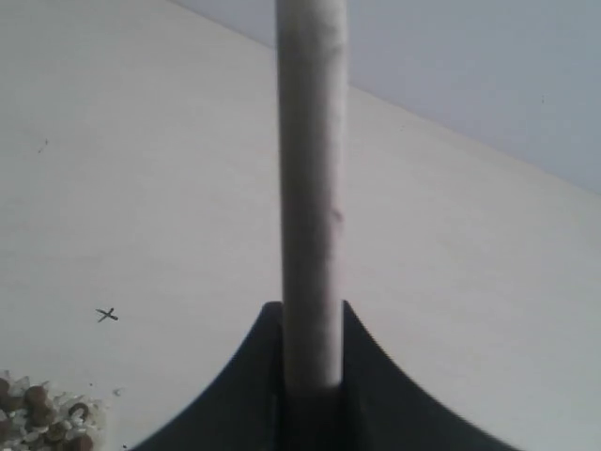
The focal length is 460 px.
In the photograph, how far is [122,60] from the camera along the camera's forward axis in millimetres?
378

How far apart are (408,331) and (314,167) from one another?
260 mm

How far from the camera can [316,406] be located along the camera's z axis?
82 mm

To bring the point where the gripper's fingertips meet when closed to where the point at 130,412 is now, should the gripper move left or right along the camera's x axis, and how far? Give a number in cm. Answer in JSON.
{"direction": "left", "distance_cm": 7.3}

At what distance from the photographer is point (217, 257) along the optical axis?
0.278m

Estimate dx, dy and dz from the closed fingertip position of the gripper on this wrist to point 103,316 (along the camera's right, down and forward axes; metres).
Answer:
(-0.095, 0.018, 0.103)

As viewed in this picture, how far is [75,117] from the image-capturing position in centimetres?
30.8

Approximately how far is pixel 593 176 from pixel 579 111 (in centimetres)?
11.9

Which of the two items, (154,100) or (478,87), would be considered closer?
(154,100)

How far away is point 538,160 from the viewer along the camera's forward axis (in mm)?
617

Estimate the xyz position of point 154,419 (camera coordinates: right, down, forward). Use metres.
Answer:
(-0.062, 0.091, 0.200)

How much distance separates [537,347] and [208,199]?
0.268 m

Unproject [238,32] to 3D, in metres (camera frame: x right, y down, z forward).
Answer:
(-0.066, -0.193, 0.511)

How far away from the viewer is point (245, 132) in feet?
1.255

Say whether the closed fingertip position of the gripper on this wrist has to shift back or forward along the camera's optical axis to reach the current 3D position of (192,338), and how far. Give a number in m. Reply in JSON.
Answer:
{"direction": "forward", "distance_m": 0.114}

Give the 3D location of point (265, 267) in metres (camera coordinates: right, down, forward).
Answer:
(-0.021, 0.037, 0.289)

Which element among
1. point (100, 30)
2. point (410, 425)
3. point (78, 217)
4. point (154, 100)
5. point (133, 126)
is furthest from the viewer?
point (100, 30)

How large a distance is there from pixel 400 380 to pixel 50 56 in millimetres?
356

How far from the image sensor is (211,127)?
1.206ft

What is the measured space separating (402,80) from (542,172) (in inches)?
9.44

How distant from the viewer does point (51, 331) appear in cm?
20.7

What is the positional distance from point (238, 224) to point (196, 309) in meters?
0.074

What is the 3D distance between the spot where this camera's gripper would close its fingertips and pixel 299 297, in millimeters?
48

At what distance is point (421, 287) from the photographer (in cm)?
34.1

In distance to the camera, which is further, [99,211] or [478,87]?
[478,87]

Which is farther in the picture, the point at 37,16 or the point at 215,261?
the point at 37,16

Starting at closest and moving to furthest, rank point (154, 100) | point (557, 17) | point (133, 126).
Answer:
point (133, 126)
point (154, 100)
point (557, 17)
